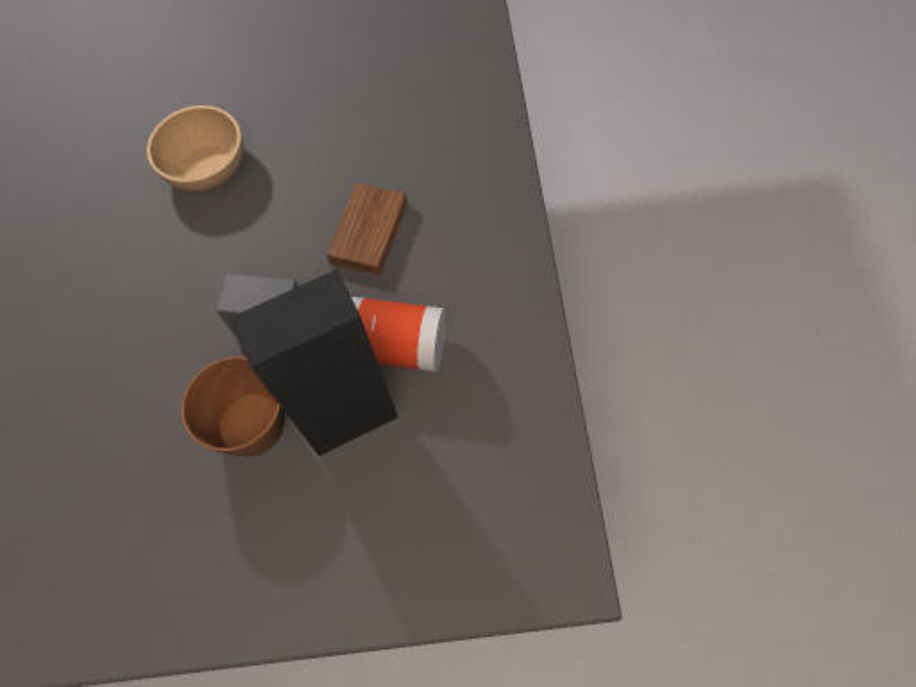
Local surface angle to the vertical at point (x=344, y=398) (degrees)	0
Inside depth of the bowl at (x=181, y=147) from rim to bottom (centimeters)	3.9
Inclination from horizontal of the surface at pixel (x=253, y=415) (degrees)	0
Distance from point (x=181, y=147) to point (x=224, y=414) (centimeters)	32.2
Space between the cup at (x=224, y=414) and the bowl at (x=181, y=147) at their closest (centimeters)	21.9
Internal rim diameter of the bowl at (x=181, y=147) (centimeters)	9.3
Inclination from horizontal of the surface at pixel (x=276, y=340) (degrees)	1
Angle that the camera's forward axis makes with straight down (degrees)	24
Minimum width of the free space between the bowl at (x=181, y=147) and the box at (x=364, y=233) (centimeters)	12.7
